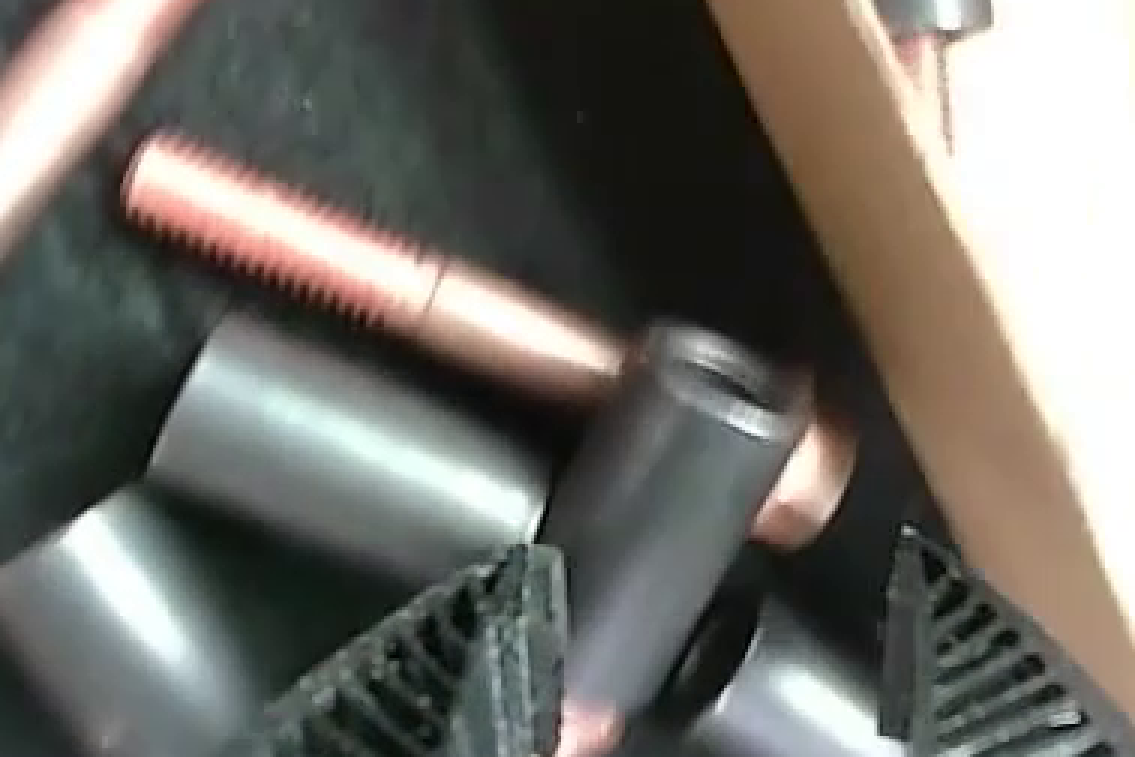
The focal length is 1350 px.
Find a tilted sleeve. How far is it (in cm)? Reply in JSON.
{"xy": [668, 485], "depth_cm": 11.6}
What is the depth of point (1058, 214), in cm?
14.9
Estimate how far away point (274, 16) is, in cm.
12.7
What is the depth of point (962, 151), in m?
0.145
